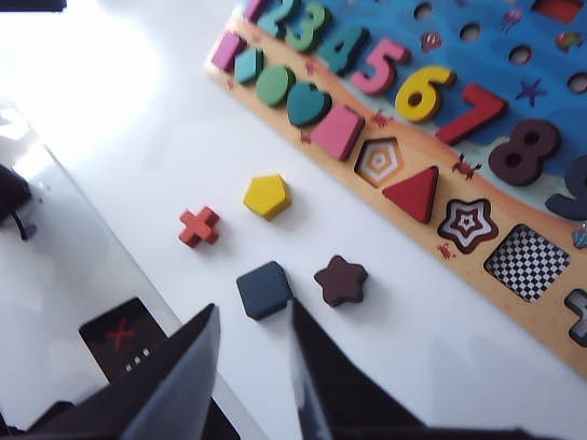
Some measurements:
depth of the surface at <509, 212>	28.0 centimetres
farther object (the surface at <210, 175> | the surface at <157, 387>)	The surface at <210, 175>
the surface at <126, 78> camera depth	49.1 centimetres
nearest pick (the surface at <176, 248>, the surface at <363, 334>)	The surface at <363, 334>
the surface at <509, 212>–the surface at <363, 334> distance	11.1 centimetres
